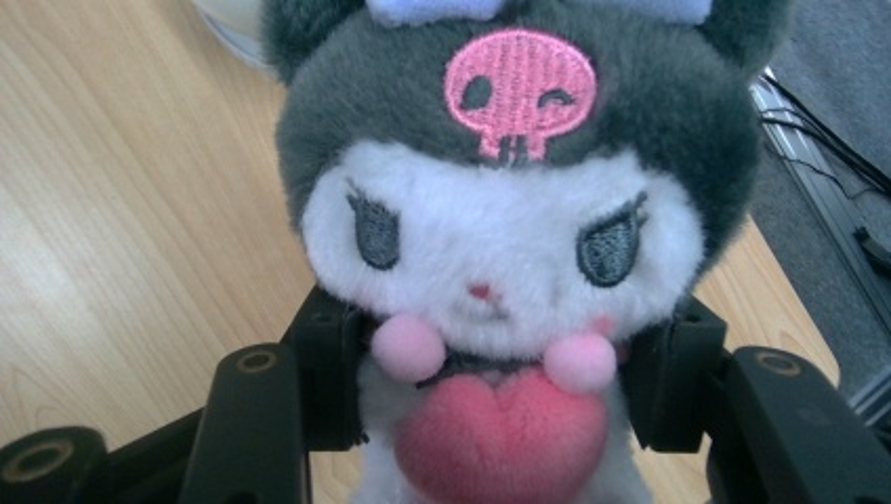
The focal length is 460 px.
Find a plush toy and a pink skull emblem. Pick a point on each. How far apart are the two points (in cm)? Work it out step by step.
Plush toy: pixel (517, 137), depth ≈ 6.4 cm
Pink skull emblem: pixel (522, 78), depth ≈ 6.2 cm
Gap across the image ≈ 0.8 cm
Depth gap = 6.4 − 6.2 = 0.2 cm
Distance = √(gap across the image² + depth gap²) = √(0.8² + 0.2²) = 0.8 cm
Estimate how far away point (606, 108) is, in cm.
6.2
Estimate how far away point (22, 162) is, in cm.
29.0
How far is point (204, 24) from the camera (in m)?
0.309
